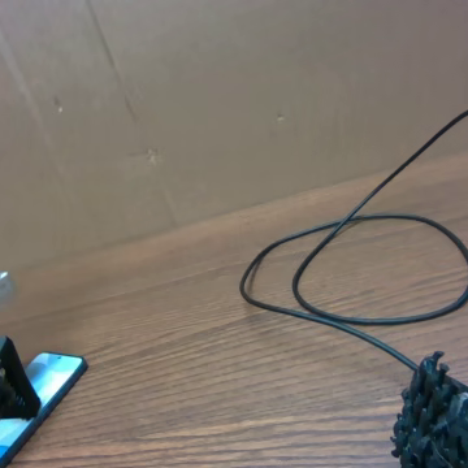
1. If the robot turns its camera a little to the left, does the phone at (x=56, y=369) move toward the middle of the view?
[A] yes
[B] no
A
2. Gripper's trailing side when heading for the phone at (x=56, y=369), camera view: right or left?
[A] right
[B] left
A
